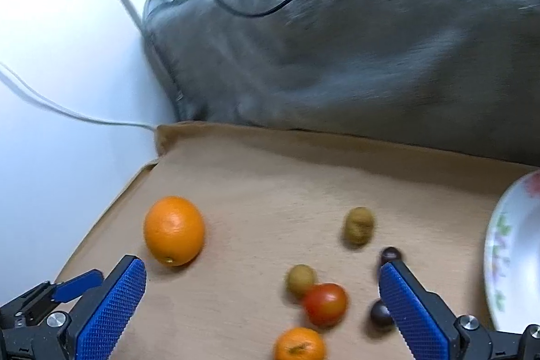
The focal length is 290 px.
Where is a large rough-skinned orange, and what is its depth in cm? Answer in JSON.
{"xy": [174, 224], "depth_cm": 26.4}
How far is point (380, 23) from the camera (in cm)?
17.6
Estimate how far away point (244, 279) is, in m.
0.246
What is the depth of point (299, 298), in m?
0.209
